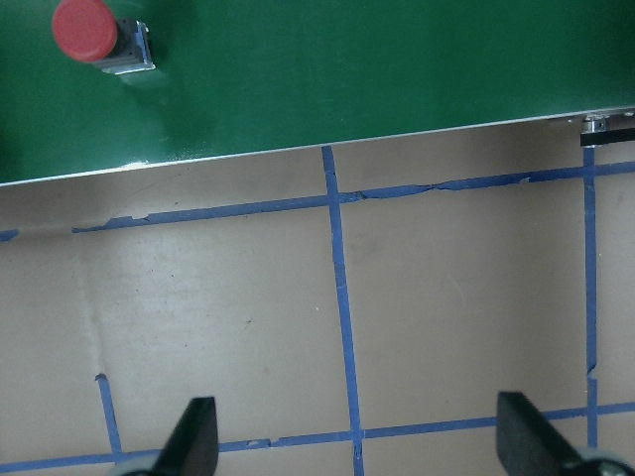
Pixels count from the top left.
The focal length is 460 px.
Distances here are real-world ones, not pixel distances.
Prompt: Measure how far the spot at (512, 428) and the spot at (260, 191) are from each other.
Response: About 330mm

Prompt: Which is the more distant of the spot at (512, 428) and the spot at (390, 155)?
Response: The spot at (390, 155)

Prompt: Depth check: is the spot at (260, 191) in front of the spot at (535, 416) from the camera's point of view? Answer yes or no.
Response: No

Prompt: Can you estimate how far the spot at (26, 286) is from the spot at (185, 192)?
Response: About 182mm

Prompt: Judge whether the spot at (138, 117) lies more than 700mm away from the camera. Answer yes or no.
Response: No

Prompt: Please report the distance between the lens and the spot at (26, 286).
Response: About 444mm

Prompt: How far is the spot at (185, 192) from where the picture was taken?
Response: About 428mm

